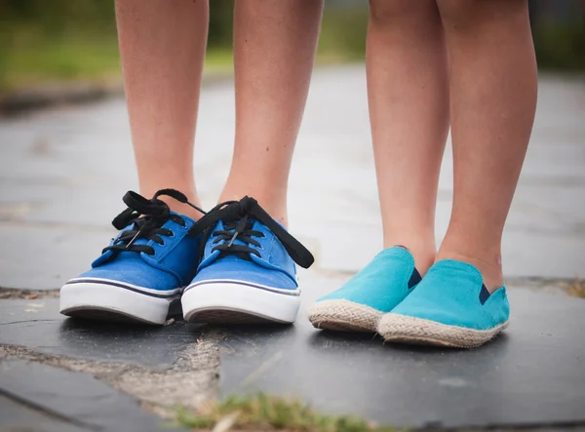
the black shoelace at (244, 231) distance from the jute braided sole at (433, 333):
20.5 cm.
the blue sneaker at (137, 264) distance from the teal slip-on shoe at (448, 309):
28.0 cm.
the point at (204, 284) distance from the point at (476, 345):
23.5 cm.
